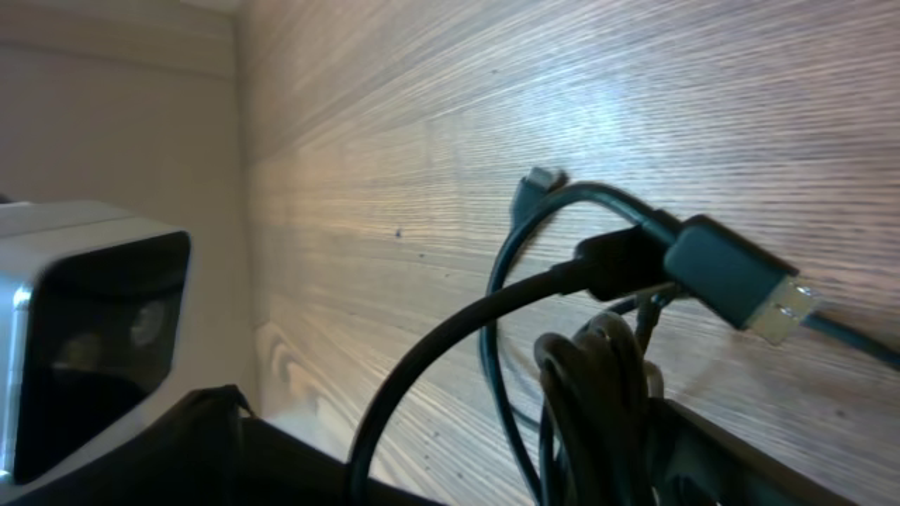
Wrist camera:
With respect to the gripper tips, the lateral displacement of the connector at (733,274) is 6 centimeters to the right.
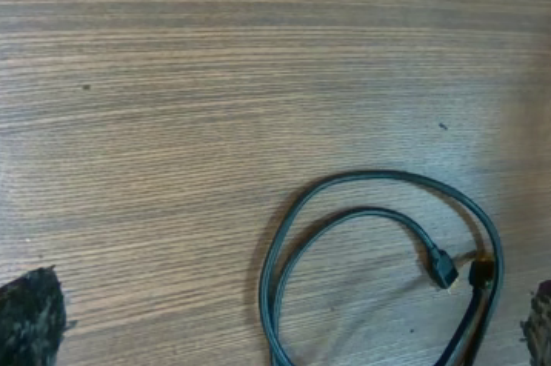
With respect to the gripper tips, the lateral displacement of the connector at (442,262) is 9 centimeters to the right.
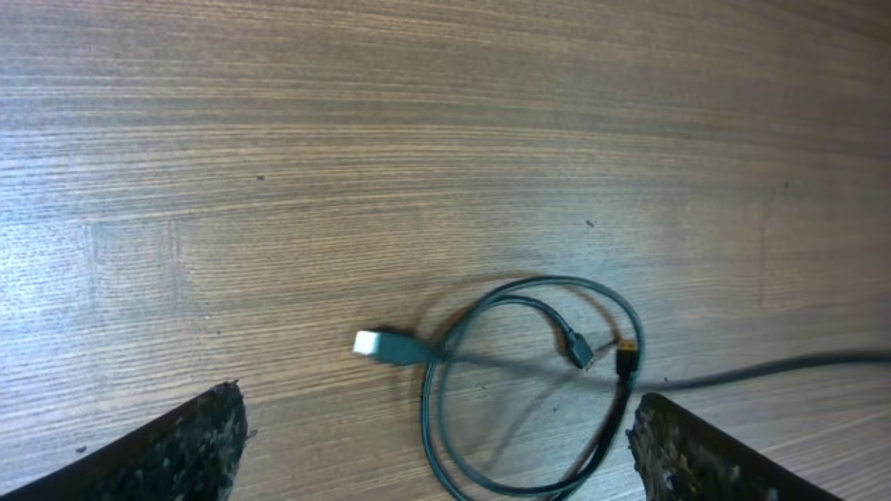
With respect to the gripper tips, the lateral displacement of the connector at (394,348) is 3 centimeters to the left.
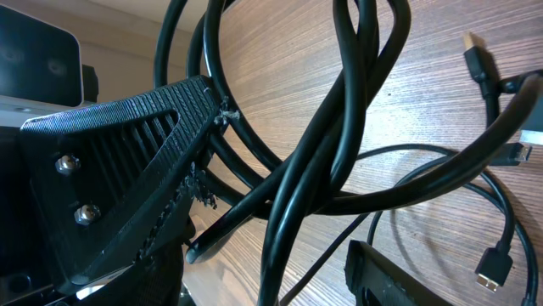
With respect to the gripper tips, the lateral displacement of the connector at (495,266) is 17 centimeters to the right.
